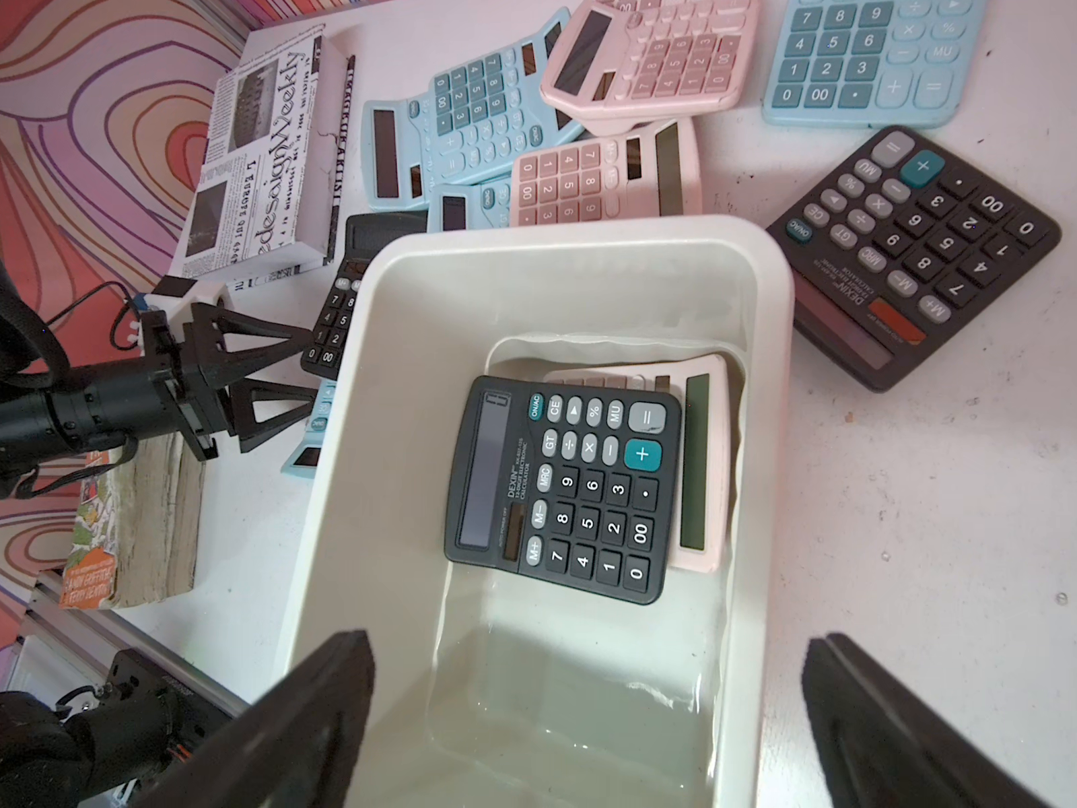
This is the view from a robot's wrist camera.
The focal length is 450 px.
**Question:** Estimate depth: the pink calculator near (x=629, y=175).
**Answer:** I'd estimate 339 millimeters.

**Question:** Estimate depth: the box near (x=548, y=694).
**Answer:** I'd estimate 312 millimeters.

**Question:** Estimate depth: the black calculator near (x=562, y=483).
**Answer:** I'd estimate 288 millimeters.

